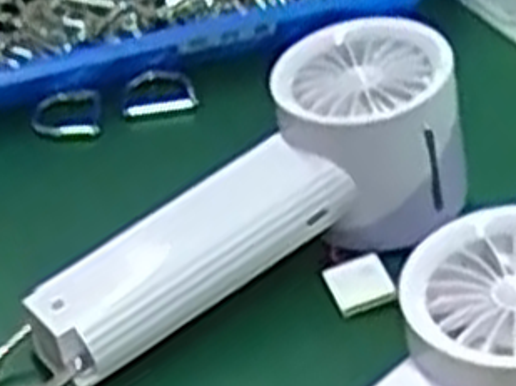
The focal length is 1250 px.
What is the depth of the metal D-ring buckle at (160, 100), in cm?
54.3
